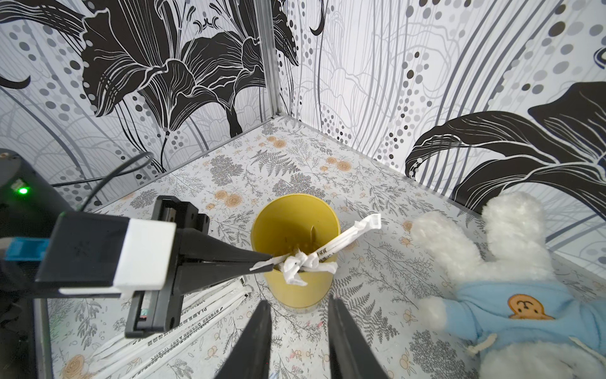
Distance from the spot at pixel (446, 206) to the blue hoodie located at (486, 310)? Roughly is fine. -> 24 centimetres.
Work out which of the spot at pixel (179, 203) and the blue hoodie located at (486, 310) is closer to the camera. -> The spot at pixel (179, 203).
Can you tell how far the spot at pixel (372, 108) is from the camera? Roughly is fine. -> 56 centimetres.
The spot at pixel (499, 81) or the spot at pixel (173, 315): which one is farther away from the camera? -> The spot at pixel (499, 81).
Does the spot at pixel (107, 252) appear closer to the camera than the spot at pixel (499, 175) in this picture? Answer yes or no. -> Yes.
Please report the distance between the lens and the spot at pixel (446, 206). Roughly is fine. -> 48 centimetres.
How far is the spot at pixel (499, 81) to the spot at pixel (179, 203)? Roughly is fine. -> 51 centimetres.
